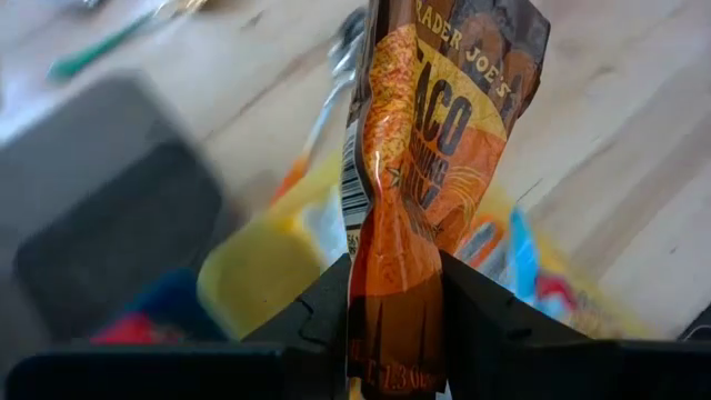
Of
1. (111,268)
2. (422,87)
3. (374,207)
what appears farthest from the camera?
(111,268)

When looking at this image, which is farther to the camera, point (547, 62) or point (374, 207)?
point (547, 62)

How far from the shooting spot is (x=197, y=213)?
30.8 cm

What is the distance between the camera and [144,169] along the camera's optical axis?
0.320m

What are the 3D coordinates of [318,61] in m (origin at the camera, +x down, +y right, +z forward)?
(-0.134, -0.038, 0.340)

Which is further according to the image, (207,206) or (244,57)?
(244,57)

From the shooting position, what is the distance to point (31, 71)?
34.7 cm

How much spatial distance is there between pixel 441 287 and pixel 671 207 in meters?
0.324

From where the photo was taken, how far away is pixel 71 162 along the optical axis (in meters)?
0.323

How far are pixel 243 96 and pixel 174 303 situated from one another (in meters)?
0.194

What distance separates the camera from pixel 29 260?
303mm

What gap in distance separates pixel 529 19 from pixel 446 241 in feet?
0.260

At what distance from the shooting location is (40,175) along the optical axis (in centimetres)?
32.1

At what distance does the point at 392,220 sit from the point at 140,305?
9.01 inches

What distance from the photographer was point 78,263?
0.989 feet

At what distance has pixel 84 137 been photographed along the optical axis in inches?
12.95

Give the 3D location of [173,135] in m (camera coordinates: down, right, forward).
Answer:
(-0.063, -0.169, 0.327)

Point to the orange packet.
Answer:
(406, 200)
